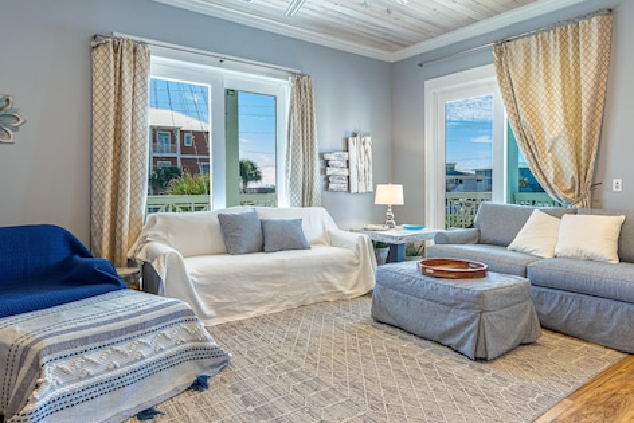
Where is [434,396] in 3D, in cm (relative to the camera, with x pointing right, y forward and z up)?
(58, 212, -92)

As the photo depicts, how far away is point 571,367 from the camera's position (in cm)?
243

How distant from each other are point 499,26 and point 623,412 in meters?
3.74

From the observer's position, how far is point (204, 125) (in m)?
4.28

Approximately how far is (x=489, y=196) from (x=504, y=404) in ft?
9.77

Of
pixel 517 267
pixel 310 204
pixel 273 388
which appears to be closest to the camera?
pixel 273 388

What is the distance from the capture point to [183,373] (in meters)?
2.30

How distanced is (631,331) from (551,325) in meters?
0.53

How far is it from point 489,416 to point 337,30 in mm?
4116

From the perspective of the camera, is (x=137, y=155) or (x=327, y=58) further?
(x=327, y=58)

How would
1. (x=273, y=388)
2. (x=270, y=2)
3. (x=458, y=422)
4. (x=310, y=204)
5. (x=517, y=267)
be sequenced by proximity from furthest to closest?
(x=310, y=204) → (x=270, y=2) → (x=517, y=267) → (x=273, y=388) → (x=458, y=422)

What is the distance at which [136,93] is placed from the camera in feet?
12.4

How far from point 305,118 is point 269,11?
1105 mm

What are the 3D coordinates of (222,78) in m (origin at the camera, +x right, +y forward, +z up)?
(-0.92, 4.34, 1.31)

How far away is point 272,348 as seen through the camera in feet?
9.27

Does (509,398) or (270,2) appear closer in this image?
(509,398)

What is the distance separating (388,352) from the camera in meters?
2.69

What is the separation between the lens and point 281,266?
12.0ft

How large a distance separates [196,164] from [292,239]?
1.19 m

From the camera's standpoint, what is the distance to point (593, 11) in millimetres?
3621

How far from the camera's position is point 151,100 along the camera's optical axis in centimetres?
404

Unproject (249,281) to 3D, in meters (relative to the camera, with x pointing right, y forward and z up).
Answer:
(-0.53, 3.49, -0.56)
